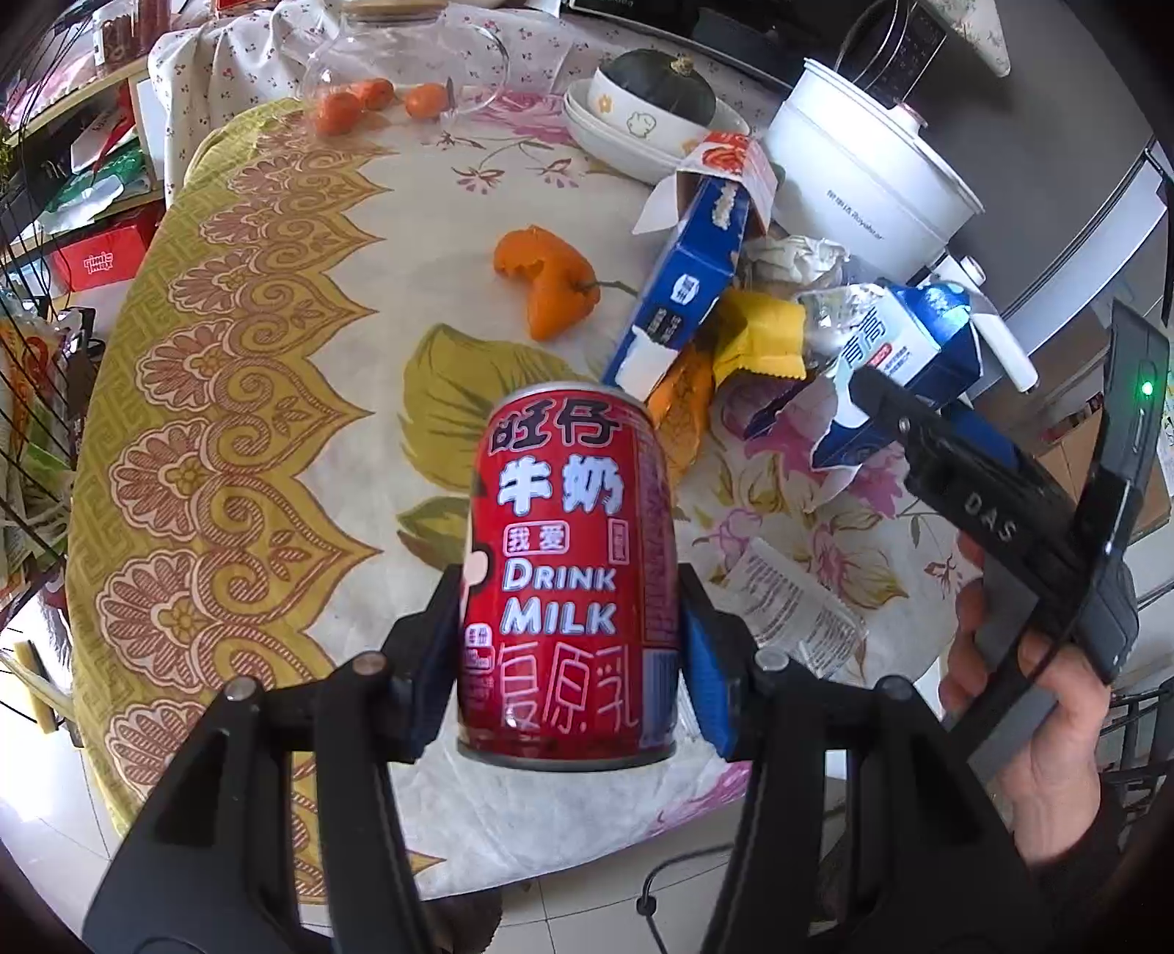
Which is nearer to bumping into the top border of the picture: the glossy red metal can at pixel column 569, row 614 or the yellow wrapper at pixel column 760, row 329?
the yellow wrapper
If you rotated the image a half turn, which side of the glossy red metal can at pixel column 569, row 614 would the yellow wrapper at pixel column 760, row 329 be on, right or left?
left
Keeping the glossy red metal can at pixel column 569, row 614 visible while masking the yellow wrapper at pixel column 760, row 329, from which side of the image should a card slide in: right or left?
right
